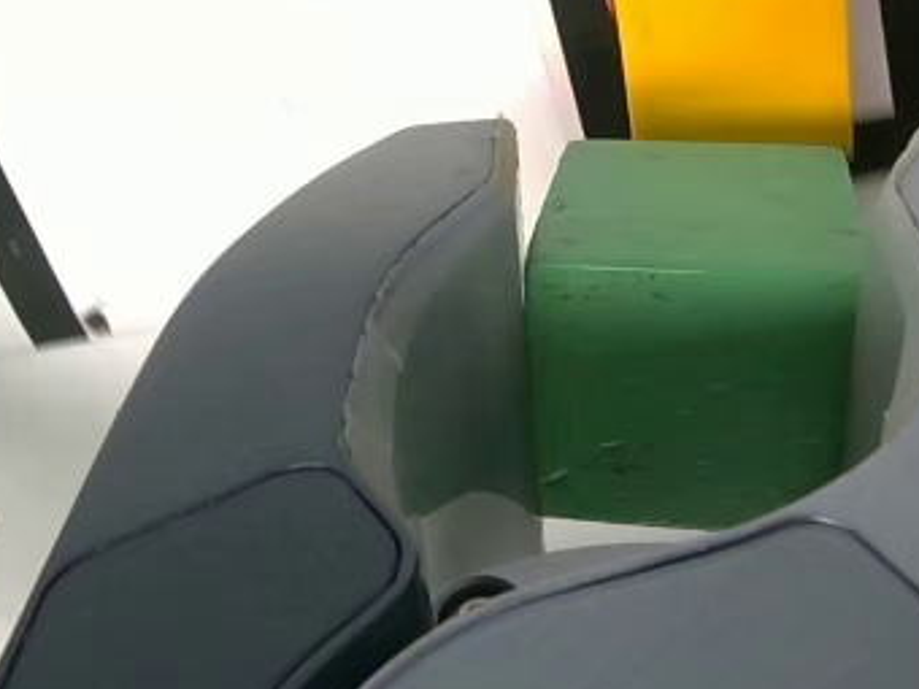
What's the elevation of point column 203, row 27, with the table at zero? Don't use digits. zero centimetres
